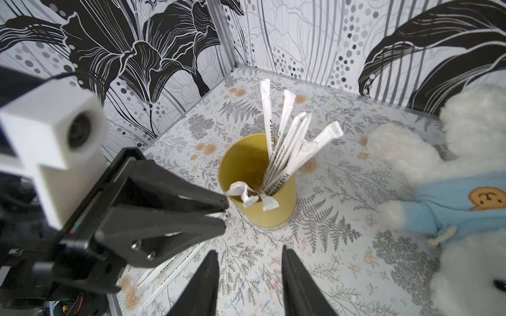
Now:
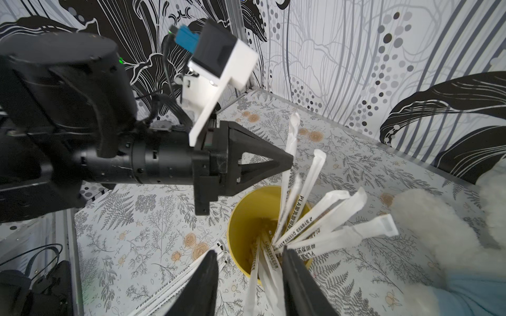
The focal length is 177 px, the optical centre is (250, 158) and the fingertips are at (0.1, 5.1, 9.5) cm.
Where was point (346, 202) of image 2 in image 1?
[306, 120]
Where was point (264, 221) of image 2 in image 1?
[255, 174]
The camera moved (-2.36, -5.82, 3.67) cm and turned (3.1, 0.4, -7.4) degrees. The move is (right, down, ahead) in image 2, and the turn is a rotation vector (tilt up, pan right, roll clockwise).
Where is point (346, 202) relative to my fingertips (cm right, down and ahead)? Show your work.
In image 1: (306, 120)
Lens distortion: small, but non-square pixels can throw off triangulation
Depth ≈ 16.2 cm
Right of the camera ≈ 8.7 cm
Down from the camera ≈ 3.8 cm
Offset = (right, down, depth) − fingertips = (8.7, 3.8, 16.2) − (0.1, 5.1, 9.5) = (8.6, -1.3, 6.7) cm
Between the fingers? no
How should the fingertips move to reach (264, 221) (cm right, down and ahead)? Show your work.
In image 1: (255, 174)
Lens distortion: small, but non-square pixels can throw off triangulation
Depth ≈ 32.4 cm
Right of the camera ≈ 2.6 cm
Down from the camera ≈ 10.9 cm
Offset = (right, down, depth) − fingertips = (2.6, 10.9, 32.4) − (0.1, 5.1, 9.5) = (2.5, 5.8, 22.9) cm
Between the fingers? no
